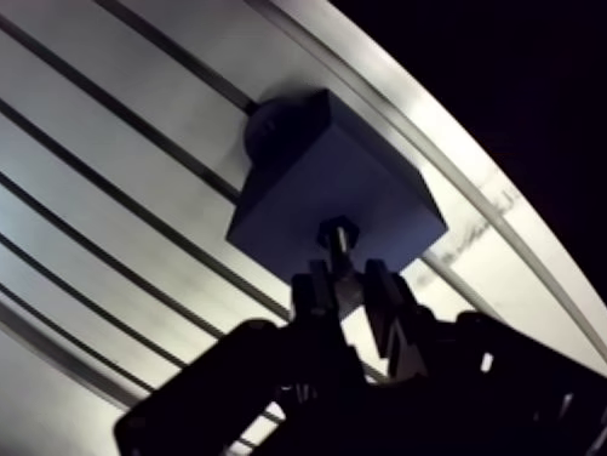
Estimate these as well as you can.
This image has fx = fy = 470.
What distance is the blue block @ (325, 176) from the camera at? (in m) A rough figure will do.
~0.20 metres

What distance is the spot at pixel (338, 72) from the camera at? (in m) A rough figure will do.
~0.25 metres

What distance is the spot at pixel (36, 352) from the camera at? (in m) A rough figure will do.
~0.35 metres

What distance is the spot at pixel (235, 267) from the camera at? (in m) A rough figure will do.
~0.31 metres

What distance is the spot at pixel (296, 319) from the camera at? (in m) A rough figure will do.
~0.14 metres

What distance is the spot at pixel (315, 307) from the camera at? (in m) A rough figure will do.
~0.14 metres

